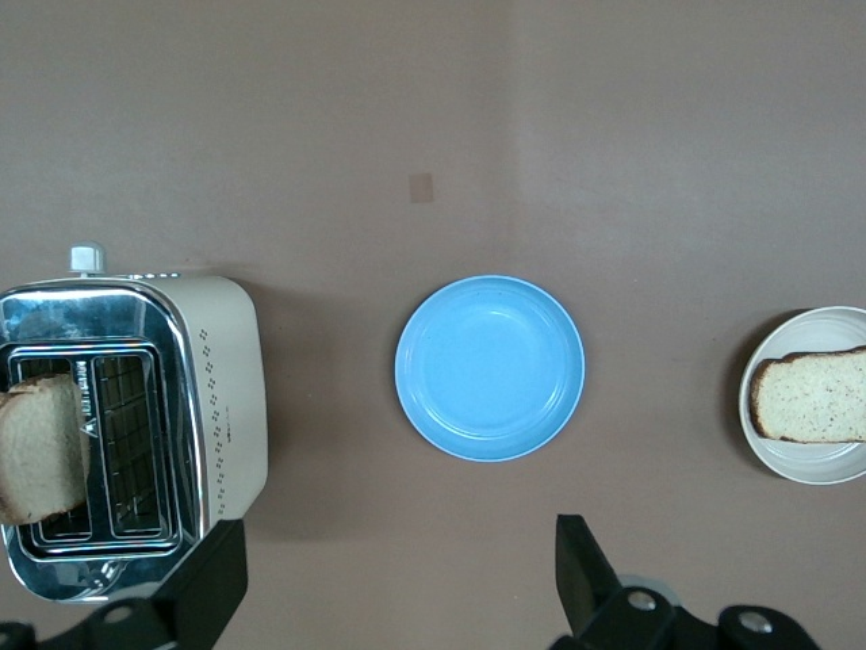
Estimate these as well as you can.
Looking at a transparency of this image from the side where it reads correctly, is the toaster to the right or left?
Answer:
left
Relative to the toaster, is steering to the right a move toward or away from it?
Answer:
away from
